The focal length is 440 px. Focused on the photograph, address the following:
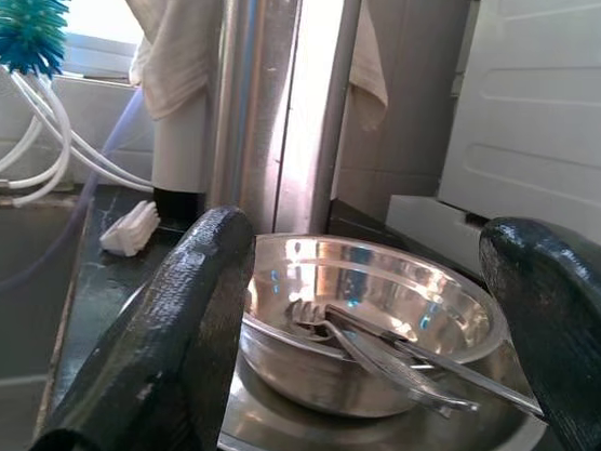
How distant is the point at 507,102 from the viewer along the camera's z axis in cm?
46.3

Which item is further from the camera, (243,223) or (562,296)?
(243,223)

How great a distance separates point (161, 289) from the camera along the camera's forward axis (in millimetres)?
66

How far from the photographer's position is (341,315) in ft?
0.736

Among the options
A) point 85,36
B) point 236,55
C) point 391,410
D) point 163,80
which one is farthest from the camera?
point 85,36

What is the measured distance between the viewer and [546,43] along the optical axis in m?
0.425

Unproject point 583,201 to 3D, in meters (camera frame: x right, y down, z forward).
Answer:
(0.260, -0.022, 0.388)

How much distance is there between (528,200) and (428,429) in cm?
31.8

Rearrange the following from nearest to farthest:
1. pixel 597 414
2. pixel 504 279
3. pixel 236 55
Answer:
pixel 597 414
pixel 504 279
pixel 236 55

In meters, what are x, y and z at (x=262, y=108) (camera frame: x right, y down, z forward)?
(-0.030, -0.093, 0.337)

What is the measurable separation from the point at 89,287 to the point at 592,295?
0.285 meters

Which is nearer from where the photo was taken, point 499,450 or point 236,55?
point 499,450

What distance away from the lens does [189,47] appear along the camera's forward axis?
0.400m

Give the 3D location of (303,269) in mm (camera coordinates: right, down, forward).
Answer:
(2, 27, 269)

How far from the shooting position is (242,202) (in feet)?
1.157

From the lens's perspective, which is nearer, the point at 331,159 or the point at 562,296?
the point at 562,296

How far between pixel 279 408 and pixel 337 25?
28.4 cm

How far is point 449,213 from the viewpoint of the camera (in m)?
0.522

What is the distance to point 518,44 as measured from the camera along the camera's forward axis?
455mm

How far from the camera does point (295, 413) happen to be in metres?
0.199

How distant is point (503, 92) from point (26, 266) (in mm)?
561

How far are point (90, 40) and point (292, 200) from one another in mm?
392

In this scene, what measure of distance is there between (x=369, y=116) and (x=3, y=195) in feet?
1.260
